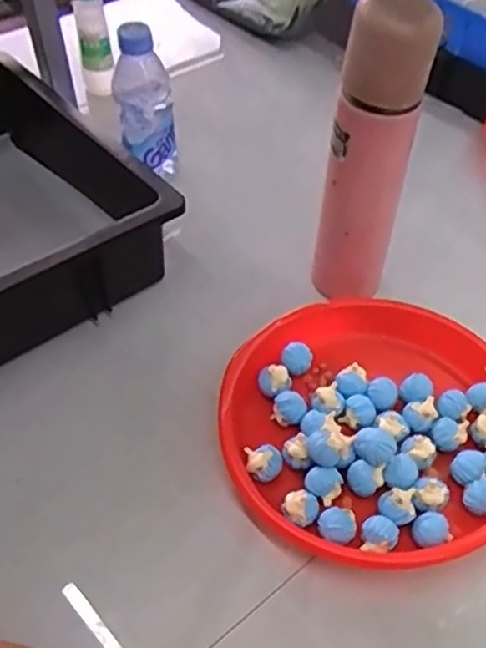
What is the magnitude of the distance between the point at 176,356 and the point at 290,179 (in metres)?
0.373

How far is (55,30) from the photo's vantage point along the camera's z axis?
0.728 meters

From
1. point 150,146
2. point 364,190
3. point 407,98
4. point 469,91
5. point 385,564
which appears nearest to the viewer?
point 385,564

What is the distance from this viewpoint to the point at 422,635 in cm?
42.0

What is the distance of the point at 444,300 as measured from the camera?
2.127 ft

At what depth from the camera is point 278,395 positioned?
1.755ft

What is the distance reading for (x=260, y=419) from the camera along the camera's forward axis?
20.89 inches

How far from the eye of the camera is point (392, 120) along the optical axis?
0.516 m

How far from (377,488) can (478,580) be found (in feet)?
0.325

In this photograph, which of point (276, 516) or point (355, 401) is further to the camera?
point (355, 401)

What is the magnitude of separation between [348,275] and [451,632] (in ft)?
1.076

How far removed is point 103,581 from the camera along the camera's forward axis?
17.82 inches

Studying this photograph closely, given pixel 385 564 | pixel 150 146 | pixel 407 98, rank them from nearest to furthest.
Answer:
pixel 385 564 < pixel 407 98 < pixel 150 146

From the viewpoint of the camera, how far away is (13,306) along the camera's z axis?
20.90 inches

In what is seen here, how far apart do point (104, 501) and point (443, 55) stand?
666 millimetres

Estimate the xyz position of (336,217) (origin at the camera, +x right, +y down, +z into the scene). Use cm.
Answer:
(8.2, -8.9, 58.1)

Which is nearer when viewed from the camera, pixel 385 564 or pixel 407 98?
pixel 385 564

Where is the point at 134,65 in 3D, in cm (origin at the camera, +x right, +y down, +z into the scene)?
(-10.1, -24.2, 68.6)

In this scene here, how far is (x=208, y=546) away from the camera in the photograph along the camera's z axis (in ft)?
1.534

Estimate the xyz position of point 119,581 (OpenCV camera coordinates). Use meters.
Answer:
(-0.087, 0.183, 0.452)

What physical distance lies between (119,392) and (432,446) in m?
0.263

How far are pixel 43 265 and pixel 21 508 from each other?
0.610 ft

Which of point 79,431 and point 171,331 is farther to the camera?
point 171,331
